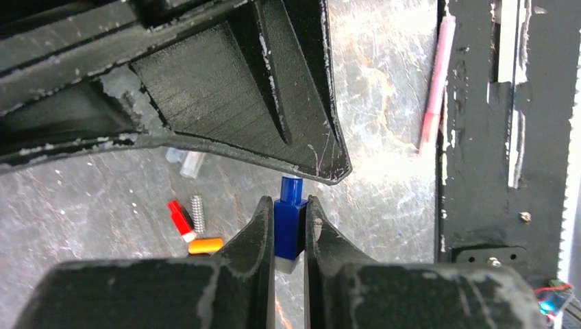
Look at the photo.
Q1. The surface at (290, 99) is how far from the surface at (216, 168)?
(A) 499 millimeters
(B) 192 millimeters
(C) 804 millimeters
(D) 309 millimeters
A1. B

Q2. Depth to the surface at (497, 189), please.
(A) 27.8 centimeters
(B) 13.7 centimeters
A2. A

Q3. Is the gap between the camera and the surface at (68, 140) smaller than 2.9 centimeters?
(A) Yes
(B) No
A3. B

